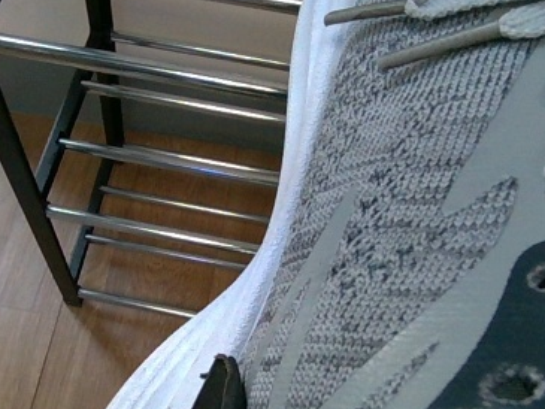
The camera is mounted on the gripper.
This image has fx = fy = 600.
Q1. Could you tell me how far apart pixel x=429, y=312 and pixel x=509, y=91 really are?
A1. Approximately 3.7 centimetres.

Q2. Guess how far pixel x=94, y=363 is from the lens.
A2. Approximately 61.8 centimetres.

Q3. Which is the closer of the two, pixel x=36, y=347 or pixel x=145, y=205?
A3. Pixel x=36, y=347.

Q4. How far away from the viewer does pixel x=509, y=91 sit?
A4. Approximately 9.1 centimetres.

Q5. Between pixel x=411, y=172 and pixel x=221, y=314, what's the distance?
A5. Approximately 5.6 centimetres.

Q6. How far does the camera sit from pixel x=429, y=312?
A6. Approximately 7.4 centimetres.

